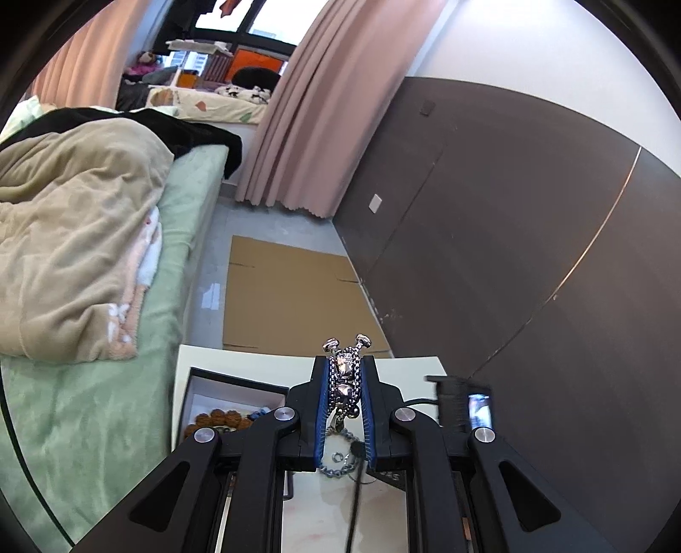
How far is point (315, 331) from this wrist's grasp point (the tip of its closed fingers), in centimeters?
88.8

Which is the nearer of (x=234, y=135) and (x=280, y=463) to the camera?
(x=280, y=463)

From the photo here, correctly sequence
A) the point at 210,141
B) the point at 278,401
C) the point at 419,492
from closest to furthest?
the point at 419,492
the point at 278,401
the point at 210,141

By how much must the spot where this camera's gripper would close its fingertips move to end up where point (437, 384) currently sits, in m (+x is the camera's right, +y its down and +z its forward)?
(0.078, 0.038, 0.067)

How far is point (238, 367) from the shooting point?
11.78 inches

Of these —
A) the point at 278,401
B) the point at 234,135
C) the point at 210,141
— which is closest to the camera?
the point at 278,401

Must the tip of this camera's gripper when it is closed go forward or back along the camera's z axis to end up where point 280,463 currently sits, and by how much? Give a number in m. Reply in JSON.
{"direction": "back", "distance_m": 0.068}

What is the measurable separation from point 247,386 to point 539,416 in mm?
719

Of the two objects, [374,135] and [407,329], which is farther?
[374,135]

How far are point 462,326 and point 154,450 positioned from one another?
86.0 centimetres

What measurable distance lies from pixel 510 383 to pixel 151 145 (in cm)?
110.6

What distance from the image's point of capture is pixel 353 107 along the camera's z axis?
47.87 inches

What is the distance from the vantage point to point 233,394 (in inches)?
9.68

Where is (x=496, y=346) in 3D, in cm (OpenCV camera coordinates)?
(45.9, 15.1, 67.9)

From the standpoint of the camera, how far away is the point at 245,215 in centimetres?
143.1

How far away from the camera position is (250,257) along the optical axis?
3.828ft

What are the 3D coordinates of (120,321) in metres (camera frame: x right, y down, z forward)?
(-0.273, 0.031, 0.235)

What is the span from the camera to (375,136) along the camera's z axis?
1424mm

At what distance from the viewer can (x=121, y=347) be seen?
0.716ft

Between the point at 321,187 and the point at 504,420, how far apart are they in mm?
1536

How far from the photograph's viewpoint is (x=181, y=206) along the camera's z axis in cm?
50.6

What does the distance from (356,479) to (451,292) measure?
0.749 metres

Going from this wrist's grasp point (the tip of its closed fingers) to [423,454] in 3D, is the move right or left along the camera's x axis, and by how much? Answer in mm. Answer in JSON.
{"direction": "right", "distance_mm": 21}

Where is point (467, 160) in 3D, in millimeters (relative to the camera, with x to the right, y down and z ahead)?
(475, -518, 826)

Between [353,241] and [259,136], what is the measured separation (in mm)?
822

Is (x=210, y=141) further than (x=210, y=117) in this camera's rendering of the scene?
No

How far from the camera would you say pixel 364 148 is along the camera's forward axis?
144.1 cm
